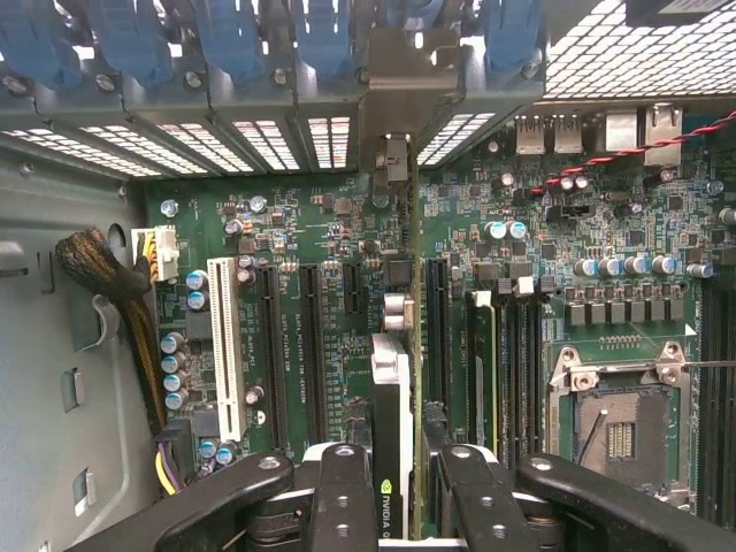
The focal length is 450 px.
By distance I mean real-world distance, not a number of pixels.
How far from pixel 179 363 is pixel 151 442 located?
4.2 cm

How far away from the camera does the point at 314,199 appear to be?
21.8 cm

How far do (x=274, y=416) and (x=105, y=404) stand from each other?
0.247 feet

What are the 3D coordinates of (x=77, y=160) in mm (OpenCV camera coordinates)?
(-100, -42, 156)

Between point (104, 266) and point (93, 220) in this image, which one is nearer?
point (104, 266)

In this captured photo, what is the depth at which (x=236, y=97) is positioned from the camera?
0.108 m

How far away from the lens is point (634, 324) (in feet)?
0.762

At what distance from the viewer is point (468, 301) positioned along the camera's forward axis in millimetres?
223

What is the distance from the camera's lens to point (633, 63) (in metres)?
0.149

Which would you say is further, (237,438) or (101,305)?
(237,438)

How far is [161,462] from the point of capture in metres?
0.196

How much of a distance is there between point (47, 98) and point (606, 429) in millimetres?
267

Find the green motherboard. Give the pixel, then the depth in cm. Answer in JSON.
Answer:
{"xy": [322, 231], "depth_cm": 22.0}

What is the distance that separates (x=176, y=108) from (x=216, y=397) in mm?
155

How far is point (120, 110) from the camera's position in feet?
0.354

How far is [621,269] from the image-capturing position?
0.228 meters

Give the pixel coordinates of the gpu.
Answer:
[391,392]

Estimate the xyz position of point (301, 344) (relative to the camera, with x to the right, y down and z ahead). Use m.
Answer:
(-0.032, 0.031, 0.223)

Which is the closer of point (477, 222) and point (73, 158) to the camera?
point (73, 158)
